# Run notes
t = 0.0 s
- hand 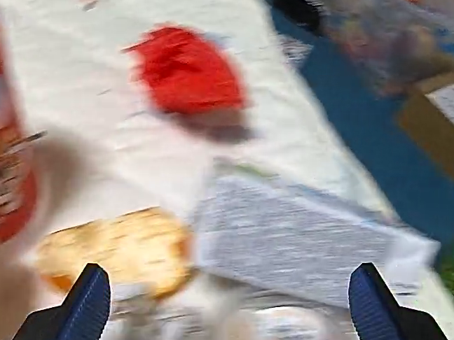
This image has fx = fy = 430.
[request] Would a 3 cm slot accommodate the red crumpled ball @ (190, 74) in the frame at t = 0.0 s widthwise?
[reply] no
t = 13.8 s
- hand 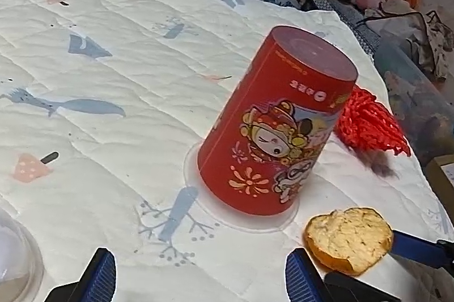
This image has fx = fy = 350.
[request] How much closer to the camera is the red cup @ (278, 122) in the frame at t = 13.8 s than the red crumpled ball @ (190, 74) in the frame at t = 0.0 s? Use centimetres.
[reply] 9.4 cm
